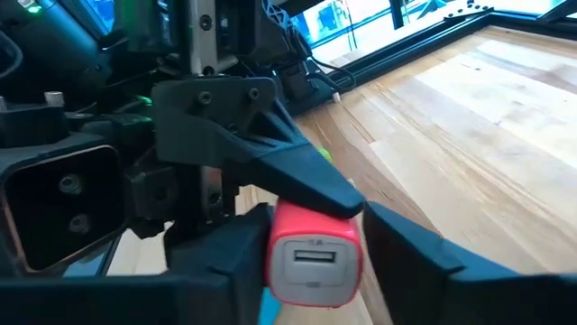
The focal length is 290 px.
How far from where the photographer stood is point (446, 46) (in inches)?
20.71

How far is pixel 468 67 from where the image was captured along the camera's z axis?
0.45m

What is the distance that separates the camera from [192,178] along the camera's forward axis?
13.6 cm

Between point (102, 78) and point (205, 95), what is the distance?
9.5 cm

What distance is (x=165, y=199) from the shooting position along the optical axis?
13.2cm

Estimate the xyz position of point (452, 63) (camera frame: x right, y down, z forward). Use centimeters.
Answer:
(25.8, -16.2, 47.4)

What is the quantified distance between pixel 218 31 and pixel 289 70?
1.292 ft

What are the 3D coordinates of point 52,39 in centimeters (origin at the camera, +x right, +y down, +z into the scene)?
(-12.5, -6.4, 15.0)

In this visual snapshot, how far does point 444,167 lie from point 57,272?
0.33 metres

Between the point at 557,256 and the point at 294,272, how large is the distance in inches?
9.27

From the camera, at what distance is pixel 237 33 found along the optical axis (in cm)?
13.8

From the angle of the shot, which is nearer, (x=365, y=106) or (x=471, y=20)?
(x=365, y=106)

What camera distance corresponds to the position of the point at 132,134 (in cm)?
12.6

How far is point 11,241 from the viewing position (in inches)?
3.89

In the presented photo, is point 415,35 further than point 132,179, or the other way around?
point 415,35

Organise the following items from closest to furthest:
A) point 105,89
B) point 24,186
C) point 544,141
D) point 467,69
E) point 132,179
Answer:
point 24,186 < point 132,179 < point 105,89 < point 544,141 < point 467,69

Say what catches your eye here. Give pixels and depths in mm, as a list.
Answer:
- red charger block (310, 255): 83 mm

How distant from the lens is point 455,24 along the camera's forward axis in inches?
21.43
